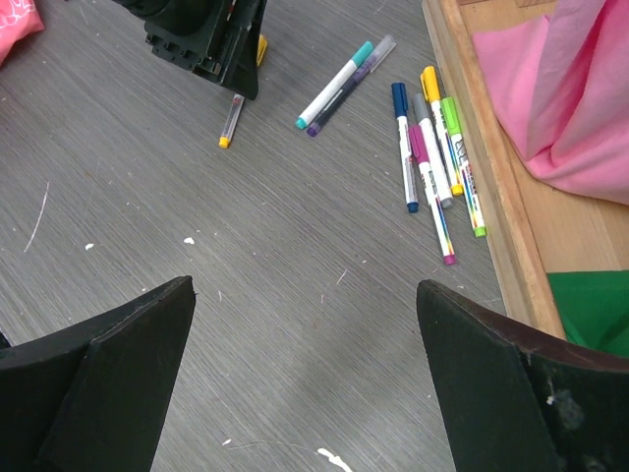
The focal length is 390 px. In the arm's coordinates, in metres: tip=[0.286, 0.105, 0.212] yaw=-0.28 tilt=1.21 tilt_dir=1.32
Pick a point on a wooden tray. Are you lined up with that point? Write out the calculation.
Wooden tray: pixel (490, 197)
Going straight down, the gripper lands at: (325, 336)
Gap right in the image: about 0.142 m
Gap up in the image: about 0.107 m
Image right, in the arm's axes = (cos(yaw), sin(yaw)) = (cos(-0.28), sin(-0.28)) = (0.961, -0.276)
Image up, in the arm's axes = (-sin(yaw), cos(yaw)) = (0.276, 0.961)
Move = gap right * image right + gap up * image up = 0.142 * (0.961, -0.276) + 0.107 * (0.276, 0.961) = (0.166, 0.064) m
Target = tip + move = (0.286, 0.105) + (0.166, 0.064) = (0.452, 0.169) m
Length of the move = sqrt(0.166^2 + 0.064^2) = 0.178 m
Lined up (within 0.02 m)? 0.178 >= 0.02, so no
